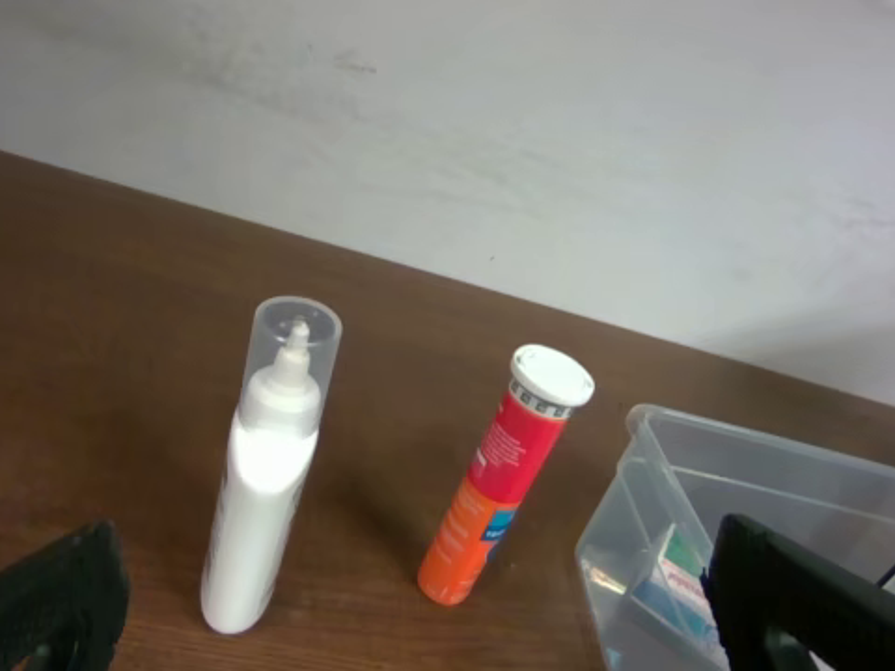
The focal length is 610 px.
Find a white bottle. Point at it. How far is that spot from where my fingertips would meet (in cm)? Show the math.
Where the fingertips would meet: at (417, 551), depth ≈ 9.5 cm
White bottle: at (299, 327), depth ≈ 20.1 cm
Ahead = object depth − fingertip depth = 20.1 − 9.5 = 10.6 cm
Right of the fingertips ≈ -4.0 cm
Down from the fingertips ≈ -3.7 cm
Distance = √(ahead² + right² + down²) = √(10.6² + (-4.0)² + (-3.7)²) = 11.9 cm
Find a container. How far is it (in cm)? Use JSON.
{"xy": [705, 468], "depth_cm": 32.7}
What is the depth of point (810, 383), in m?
0.73
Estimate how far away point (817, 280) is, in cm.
66.2
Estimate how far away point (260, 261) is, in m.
0.53
